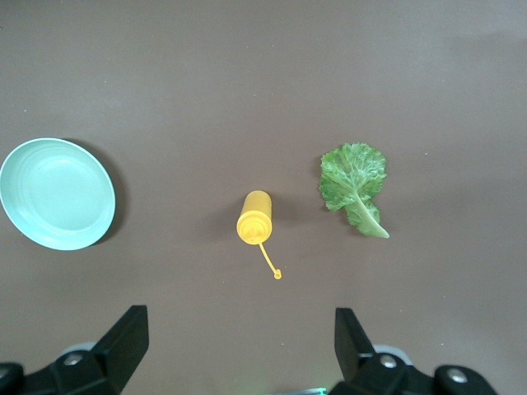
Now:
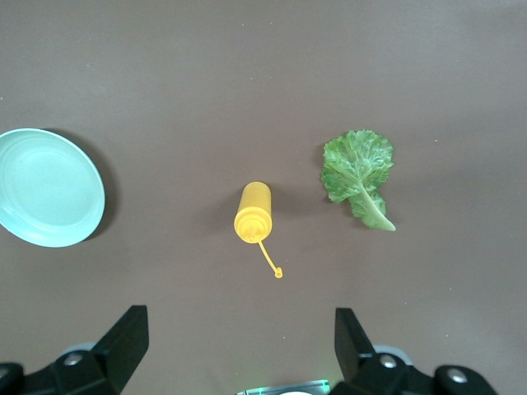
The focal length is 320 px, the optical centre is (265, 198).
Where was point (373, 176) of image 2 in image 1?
[367, 186]
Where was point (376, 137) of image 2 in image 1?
[370, 149]
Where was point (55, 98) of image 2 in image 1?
[74, 110]
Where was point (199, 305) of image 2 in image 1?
[201, 310]
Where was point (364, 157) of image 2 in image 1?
[359, 168]
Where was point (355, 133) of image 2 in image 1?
[350, 146]
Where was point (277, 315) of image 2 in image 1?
[277, 321]
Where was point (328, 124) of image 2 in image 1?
[326, 137]
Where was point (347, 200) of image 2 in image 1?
[344, 208]
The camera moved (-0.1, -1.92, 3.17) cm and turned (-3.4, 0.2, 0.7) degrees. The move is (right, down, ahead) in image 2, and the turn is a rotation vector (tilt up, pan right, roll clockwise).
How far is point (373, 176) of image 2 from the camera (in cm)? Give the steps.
Same point in image 1: (367, 186)
Lens distortion: small
Without the rotation = (367, 186) rotated by (3.4, -0.2, -0.7) degrees = (366, 166)
Shift in y = 166 - 176 = -10 px
Pixels from centre = 166 - 198 = -32 px
Depth = (focal length × move down - pixels from centre × move ahead) / shift = (320 × (-1.92) - (-32) × 3.17) / (-10) = (-614.4 - (-101.44)) / (-10) = -512.96 / (-10) = 51.3 cm
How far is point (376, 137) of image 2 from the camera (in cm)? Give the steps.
Same point in image 1: (370, 149)
Lens distortion: small
Without the rotation = (370, 149) rotated by (3.4, -0.2, -0.7) degrees = (369, 128)
Shift in y = 128 - 137 = -9 px, too small to triangulate
Depth ≈ 49.5 cm
